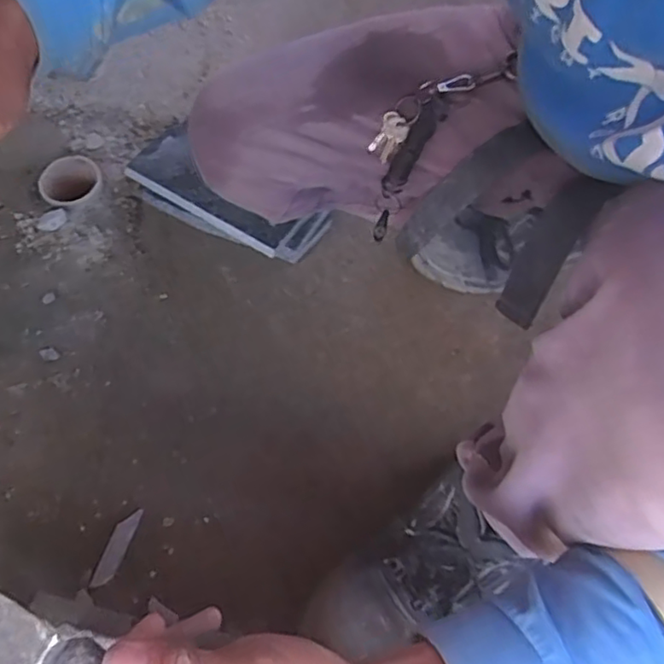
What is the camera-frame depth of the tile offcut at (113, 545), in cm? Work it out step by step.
Edges: (135, 511), (97, 588)
Actual span across the view ≈ 8.2 cm
Span in the image = √((135 − 97)² + (588 − 511)²) = 86 px
Focal length ≈ 600 px
Distance from the camera = focal length × actual span ÷ span in the image = 600 × 8.2 ÷ 86 = 57.2 cm
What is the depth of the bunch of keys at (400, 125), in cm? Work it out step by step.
Edges: (369, 153), (462, 74)
Actual span across the view ≈ 10.1 cm
Span in the image = √((462 − 369)² + (153 − 74)²) = 122 px
Distance from the camera = focal length × actual span ÷ span in the image = 600 × 10.1 ÷ 122 = 49.7 cm
